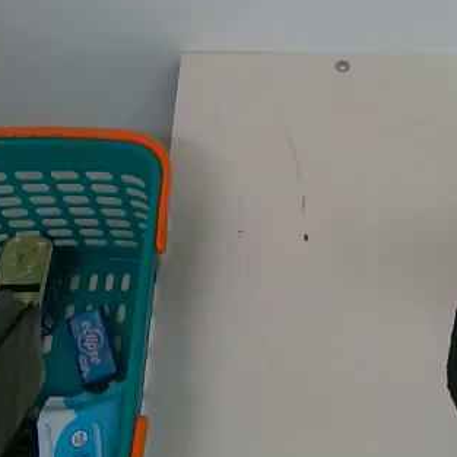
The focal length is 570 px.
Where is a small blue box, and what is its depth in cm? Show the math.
Pixel: (85, 324)
Edges: (83, 312), (103, 387)
Apparent size = √((103 − 83)² + (387 − 312)²) = 78 px
Actual size ≈ 8.2 cm
Distance from the camera = focal length × actual size ÷ apparent size = 570 × 8.2 ÷ 78 = 59.9 cm
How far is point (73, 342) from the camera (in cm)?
57.6
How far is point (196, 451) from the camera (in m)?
0.421
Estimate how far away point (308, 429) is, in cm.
42.9
